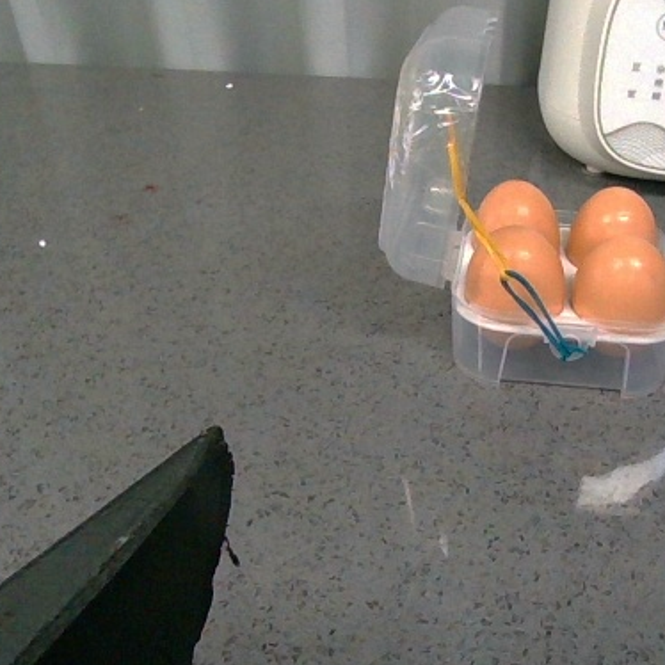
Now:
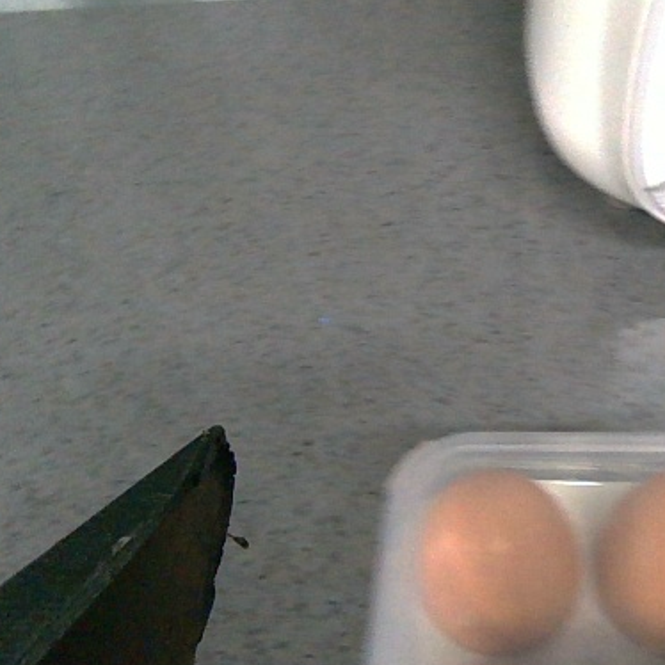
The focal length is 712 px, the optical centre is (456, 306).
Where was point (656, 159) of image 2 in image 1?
[610, 115]
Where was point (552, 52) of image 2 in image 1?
[553, 70]
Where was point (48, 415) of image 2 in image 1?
[238, 223]
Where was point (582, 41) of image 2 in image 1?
[571, 55]
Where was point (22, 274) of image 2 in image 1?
[211, 173]
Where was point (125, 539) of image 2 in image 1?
on the gripper
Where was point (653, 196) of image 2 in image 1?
[608, 140]
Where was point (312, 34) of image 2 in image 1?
[390, 94]
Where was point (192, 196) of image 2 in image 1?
[318, 152]
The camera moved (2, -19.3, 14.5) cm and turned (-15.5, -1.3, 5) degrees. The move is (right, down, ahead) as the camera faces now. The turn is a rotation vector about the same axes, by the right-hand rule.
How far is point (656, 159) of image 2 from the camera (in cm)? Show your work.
In image 1: (610, 115)
Lens distortion: small
With the camera's turn undone = (610, 115) rotated by (15.5, 1.3, -5) degrees = (619, -131)
Shift in y = -131 - 159 = -290 px
Pixels from centre = -131 - 306 = -437 px
Depth = (focal length · move down - pixels from centre · move ahead) / shift = (712 · (-19.3) - (-437) · 14.5) / (-290) = (-13741.6 - (-6336.5)) / (-290) = -7405.1 / (-290) = 25.5 cm
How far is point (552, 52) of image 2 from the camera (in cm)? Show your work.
In image 1: (553, 70)
Lens distortion: small
With the camera's turn undone = (553, 70) rotated by (15.5, 1.3, -5) degrees = (552, -183)
Shift in y = -183 - 52 = -235 px
Pixels from centre = -183 - 306 = -489 px
Depth = (focal length · move down - pixels from centre · move ahead) / shift = (712 · (-19.3) - (-489) · 14.5) / (-235) = (-13741.6 - (-7090.5)) / (-235) = -6651.1 / (-235) = 28.3 cm
